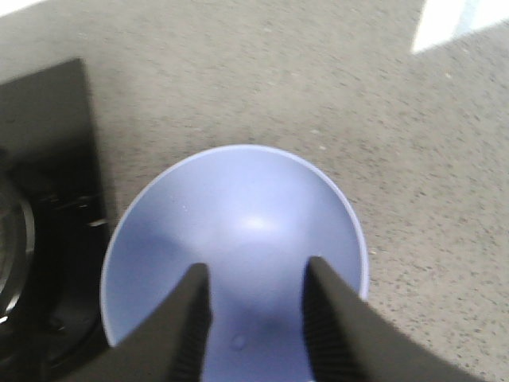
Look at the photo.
Q: How far off is the light blue bowl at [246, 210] from the hand's fingertips? Tell me briefly.
A: It measures 16.9 cm.
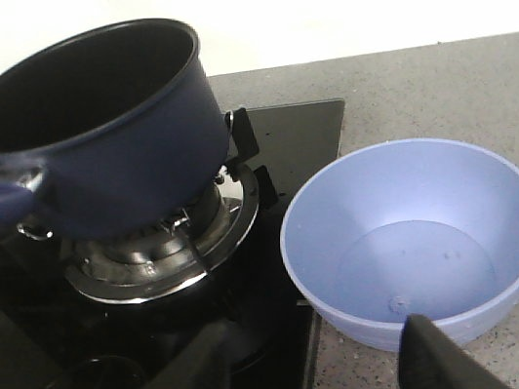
Q: How far off is the pot at [115, 136] from the hand's fingertips? Tell me briefly.
A: It measures 22.3 cm.
